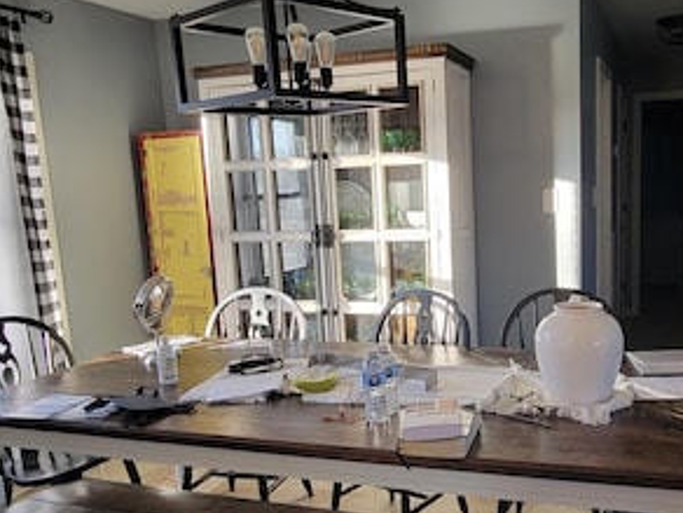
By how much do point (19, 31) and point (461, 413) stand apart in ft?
9.09

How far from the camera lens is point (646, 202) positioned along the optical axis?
7.43 m

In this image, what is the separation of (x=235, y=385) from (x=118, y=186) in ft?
6.96

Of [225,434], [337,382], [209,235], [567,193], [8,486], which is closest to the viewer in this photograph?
[225,434]

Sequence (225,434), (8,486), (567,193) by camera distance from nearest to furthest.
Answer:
(225,434) → (8,486) → (567,193)

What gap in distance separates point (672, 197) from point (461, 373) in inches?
253

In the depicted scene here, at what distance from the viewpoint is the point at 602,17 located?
387cm

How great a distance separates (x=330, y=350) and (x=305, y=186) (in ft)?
3.84

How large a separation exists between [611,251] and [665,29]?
1.49 meters

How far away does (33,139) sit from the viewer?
11.1ft

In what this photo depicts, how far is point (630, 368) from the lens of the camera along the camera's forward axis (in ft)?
6.29

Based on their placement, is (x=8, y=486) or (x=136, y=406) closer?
(x=136, y=406)

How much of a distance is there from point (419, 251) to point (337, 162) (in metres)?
0.56

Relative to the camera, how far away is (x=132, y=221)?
396 centimetres

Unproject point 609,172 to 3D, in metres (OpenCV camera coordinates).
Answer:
(1.78, -0.56, 4.31)

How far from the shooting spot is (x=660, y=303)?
6.22 metres

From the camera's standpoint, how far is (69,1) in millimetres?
3614

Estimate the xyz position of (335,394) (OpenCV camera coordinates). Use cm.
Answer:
(-1, 39, 193)

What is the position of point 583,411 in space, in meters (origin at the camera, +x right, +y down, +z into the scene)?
(0.58, 0.37, 1.55)

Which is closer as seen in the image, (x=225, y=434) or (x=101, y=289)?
(x=225, y=434)

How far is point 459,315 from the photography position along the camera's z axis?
8.14 ft

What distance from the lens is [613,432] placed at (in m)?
1.46

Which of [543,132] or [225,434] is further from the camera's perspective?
[543,132]
